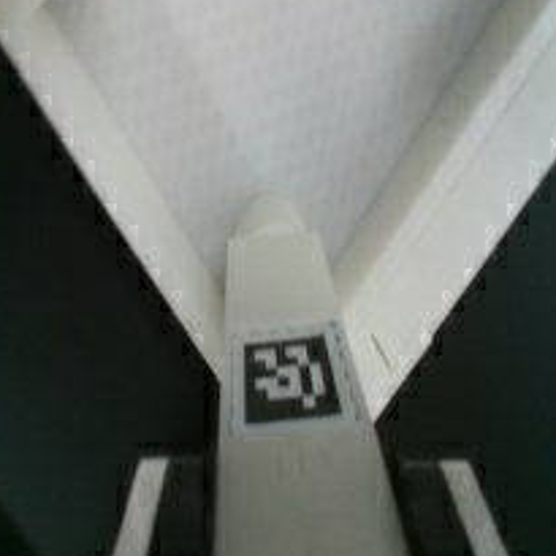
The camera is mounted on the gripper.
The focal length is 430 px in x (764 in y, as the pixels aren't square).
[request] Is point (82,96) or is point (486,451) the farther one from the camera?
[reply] Point (486,451).
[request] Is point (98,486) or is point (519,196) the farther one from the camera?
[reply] Point (98,486).
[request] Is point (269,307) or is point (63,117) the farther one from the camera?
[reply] Point (63,117).
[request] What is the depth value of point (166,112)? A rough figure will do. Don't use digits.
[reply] One hundred fifty-nine millimetres.
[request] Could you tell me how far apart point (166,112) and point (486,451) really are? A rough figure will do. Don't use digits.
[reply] One hundred sixty-six millimetres.
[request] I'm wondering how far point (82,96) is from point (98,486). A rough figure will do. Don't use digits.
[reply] One hundred millimetres.
